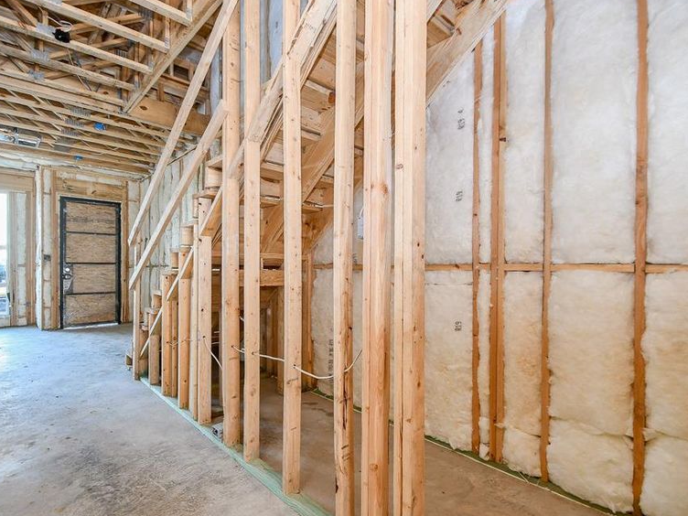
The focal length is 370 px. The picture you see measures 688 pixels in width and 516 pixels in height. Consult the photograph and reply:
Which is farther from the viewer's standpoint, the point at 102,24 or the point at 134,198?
the point at 134,198

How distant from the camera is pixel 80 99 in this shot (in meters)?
4.72

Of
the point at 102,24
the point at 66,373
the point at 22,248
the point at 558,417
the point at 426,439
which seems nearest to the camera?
the point at 558,417

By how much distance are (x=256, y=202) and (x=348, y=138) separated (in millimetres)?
960

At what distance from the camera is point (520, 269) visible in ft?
8.23

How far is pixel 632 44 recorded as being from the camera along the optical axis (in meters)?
2.10

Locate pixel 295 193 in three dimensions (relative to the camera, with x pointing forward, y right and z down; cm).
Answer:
(230, -30, -40)

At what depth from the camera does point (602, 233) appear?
2190 millimetres

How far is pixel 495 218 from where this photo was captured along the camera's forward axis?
2626 millimetres

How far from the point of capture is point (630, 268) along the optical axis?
2.08 m

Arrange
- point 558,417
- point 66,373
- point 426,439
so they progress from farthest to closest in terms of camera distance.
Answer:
point 66,373 → point 426,439 → point 558,417

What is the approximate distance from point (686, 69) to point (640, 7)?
17.8 inches

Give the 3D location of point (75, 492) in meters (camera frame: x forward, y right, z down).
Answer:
(2.25, -1.65, 1.45)

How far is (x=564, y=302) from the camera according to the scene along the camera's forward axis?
7.62 ft

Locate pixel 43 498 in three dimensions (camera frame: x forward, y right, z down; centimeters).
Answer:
(220, -180, 144)

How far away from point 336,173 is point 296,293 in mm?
787

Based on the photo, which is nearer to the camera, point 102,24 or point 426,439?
point 426,439

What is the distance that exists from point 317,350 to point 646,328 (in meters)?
2.92

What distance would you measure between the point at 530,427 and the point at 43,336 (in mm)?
8124

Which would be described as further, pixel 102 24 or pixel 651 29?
pixel 102 24

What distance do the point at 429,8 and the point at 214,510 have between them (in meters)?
3.30

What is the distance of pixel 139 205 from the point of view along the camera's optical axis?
29.0 ft

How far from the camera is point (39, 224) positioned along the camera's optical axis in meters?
7.53
